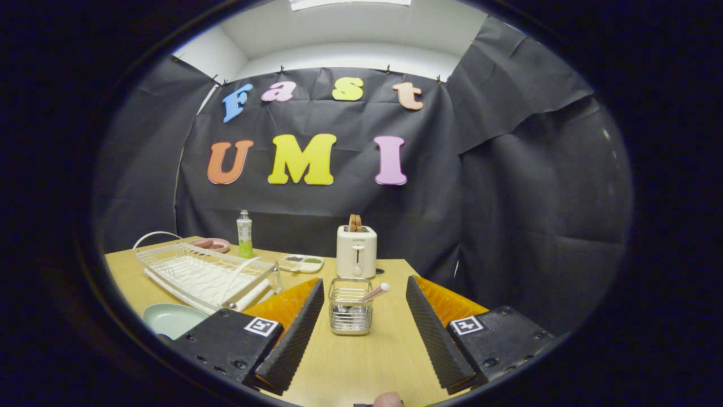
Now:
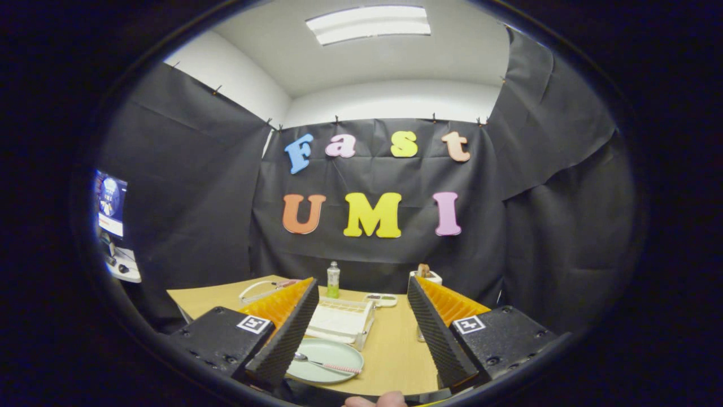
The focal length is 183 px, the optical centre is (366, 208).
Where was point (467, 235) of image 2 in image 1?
[416, 189]
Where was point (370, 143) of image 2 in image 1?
[311, 88]
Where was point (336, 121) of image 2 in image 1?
[281, 70]
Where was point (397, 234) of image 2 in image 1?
[329, 180]
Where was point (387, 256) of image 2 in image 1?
[317, 208]
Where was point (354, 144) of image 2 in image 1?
[293, 89]
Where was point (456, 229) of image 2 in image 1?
[401, 178]
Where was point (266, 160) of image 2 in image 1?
[202, 113]
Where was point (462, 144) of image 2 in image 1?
[415, 94]
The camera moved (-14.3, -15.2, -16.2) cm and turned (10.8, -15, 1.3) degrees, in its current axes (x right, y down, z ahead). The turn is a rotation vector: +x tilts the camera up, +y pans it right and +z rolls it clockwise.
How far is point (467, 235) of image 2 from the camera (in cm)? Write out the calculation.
In image 1: (416, 189)
Lens distortion: too large to triangulate
Estimated depth: about 100.2 cm
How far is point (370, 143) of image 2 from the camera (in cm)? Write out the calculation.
In image 1: (311, 88)
Lens distortion: too large to triangulate
Estimated depth: about 124.1 cm
